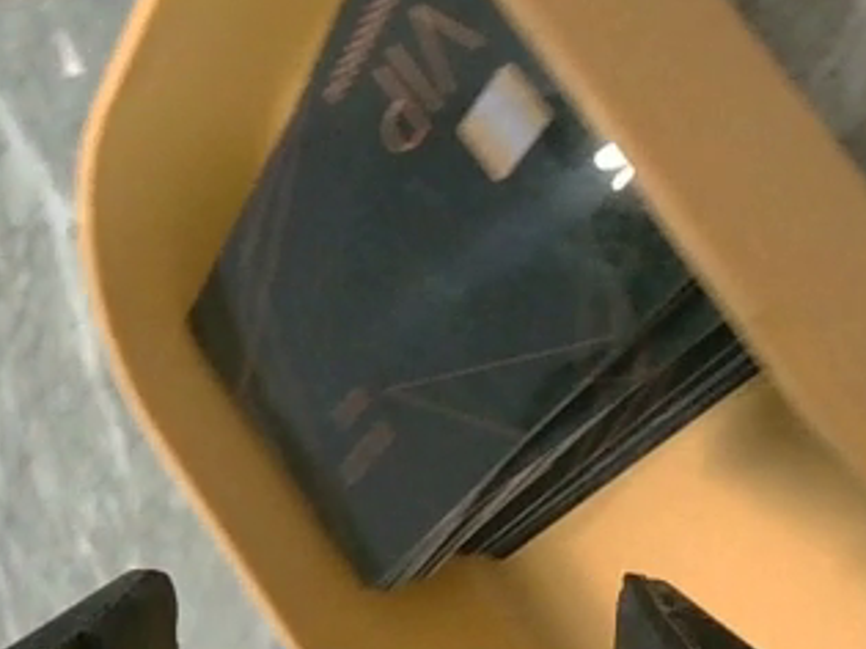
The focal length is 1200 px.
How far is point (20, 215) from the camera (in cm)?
28.4
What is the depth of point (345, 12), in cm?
14.6
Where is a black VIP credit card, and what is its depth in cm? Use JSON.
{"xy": [454, 317], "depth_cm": 15.3}
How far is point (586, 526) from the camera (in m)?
0.188
